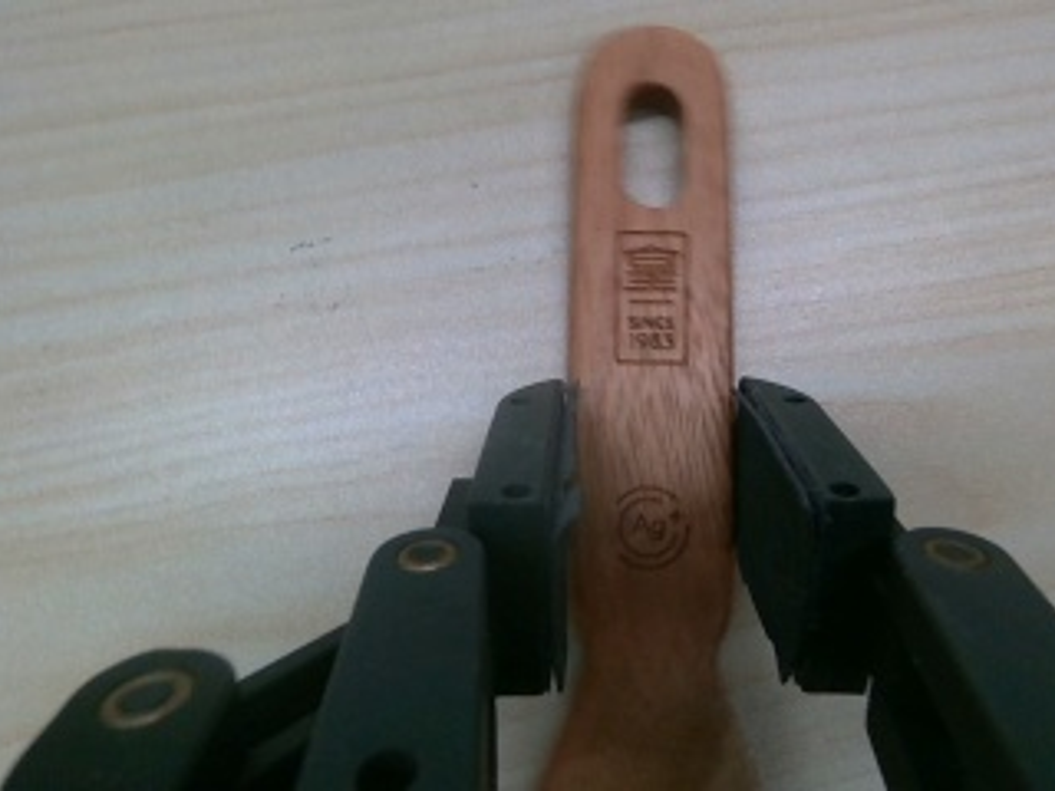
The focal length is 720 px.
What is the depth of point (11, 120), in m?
0.119
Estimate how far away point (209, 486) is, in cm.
11.2
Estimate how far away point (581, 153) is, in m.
0.100
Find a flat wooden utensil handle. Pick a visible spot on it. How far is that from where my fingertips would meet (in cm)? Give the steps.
Where the fingertips would meet: at (644, 443), depth ≈ 11.4 cm
Flat wooden utensil handle: at (651, 331), depth ≈ 9.3 cm
Ahead = object depth - fingertip depth = 9.3 - 11.4 = -2.1 cm
Right of the fingertips ≈ -0.1 cm
Down from the fingertips ≈ -1.6 cm
Total distance = sqrt(ahead^2 + right^2 + down^2) = sqrt((-2.1)^2 + (-0.1)^2 + (-1.6)^2) = 2.6 cm
